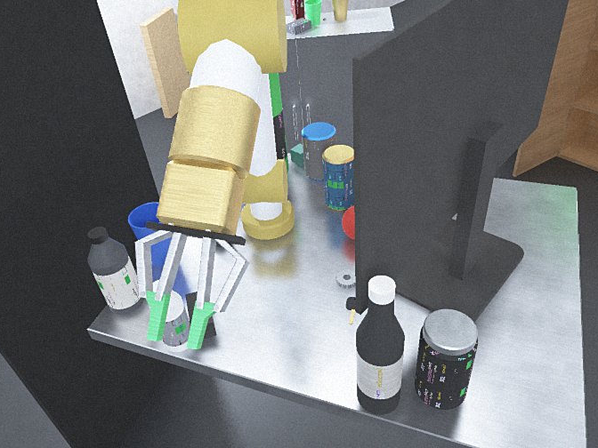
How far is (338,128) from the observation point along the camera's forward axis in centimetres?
231.6

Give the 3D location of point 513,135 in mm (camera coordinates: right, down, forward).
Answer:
(356, -148, 887)

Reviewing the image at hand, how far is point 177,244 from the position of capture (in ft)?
1.469

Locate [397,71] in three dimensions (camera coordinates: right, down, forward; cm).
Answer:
(9.6, -15.0, 51.3)

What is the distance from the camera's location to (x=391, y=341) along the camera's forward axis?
629 mm

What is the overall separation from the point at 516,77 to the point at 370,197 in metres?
0.378

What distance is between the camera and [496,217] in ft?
3.339

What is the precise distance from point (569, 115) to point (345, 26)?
1115 mm

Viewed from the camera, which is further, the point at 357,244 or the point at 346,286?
the point at 346,286

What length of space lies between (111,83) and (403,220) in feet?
3.024

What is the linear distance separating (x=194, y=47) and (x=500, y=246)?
69.2cm

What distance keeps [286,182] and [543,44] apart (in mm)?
480

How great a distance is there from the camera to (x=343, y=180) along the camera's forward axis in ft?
3.338

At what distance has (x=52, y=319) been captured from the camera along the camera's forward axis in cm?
120.1

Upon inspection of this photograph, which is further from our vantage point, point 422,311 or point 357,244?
point 422,311

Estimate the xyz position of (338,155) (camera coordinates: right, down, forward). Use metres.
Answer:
(0.076, -0.134, 1.009)

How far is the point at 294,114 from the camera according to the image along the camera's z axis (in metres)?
2.242

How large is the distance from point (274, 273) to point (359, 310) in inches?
11.79

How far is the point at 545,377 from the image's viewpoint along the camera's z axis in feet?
2.464

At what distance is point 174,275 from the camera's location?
45.9cm
